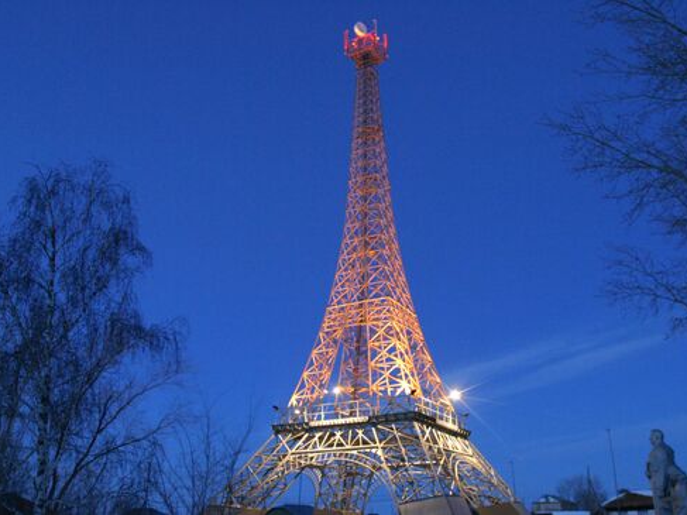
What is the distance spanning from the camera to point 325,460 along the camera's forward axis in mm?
40680

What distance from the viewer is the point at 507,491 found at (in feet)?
132

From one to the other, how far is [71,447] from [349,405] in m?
30.0

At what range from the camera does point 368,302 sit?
46.8m

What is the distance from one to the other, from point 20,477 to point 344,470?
3295cm

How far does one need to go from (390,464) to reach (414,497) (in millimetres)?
2724

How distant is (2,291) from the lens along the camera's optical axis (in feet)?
43.7

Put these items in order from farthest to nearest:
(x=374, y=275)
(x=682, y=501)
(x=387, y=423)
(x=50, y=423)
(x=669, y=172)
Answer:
(x=374, y=275)
(x=387, y=423)
(x=50, y=423)
(x=682, y=501)
(x=669, y=172)

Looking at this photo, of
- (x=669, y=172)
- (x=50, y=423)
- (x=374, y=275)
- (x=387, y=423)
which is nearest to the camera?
(x=669, y=172)

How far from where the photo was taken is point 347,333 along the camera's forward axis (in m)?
46.5

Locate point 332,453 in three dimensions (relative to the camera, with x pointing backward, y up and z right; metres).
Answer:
(-39.70, -11.56, -0.65)

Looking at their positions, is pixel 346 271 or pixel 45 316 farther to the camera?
pixel 346 271

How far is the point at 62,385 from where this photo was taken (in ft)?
43.7

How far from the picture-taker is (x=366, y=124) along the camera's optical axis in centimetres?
5344

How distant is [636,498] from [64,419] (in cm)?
4071

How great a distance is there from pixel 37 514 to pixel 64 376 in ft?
8.53

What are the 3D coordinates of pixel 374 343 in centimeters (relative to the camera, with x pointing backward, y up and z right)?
(-4424, -566, 206)

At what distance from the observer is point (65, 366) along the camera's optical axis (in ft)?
43.7

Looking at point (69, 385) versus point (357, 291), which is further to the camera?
point (357, 291)

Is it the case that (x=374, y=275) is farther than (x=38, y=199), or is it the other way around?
(x=374, y=275)

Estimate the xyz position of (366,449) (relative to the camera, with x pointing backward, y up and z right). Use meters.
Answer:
(-38.20, -10.90, 1.30)

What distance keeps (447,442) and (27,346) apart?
3286 centimetres

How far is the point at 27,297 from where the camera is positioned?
13607 mm
